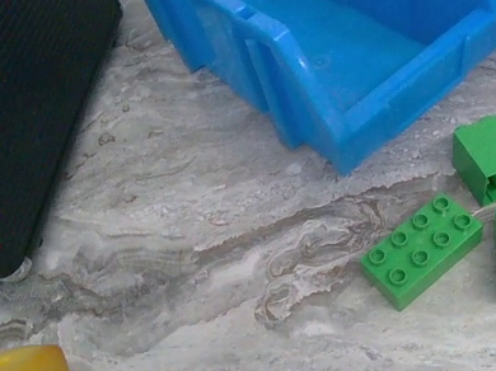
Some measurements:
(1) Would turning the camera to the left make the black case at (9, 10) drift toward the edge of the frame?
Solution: No
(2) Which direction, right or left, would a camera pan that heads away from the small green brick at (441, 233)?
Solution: Left
